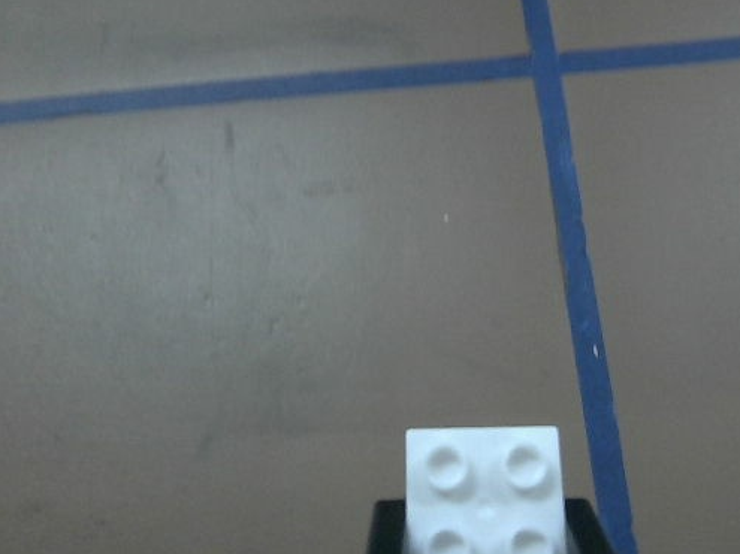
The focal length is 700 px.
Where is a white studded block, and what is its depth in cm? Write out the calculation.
Location: (485, 487)
Opposite edges: (407, 510), (563, 508)
Size in pixels = sqrt((563 - 407)^2 + (510 - 508)^2) = 156 px
Actual size ≈ 3.1 cm
Depth = focal length * actual size / size in pixels = 700 * 3.1 / 156 = 13.9 cm
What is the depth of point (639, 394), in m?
0.22
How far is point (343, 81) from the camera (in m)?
0.26
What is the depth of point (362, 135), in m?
0.26
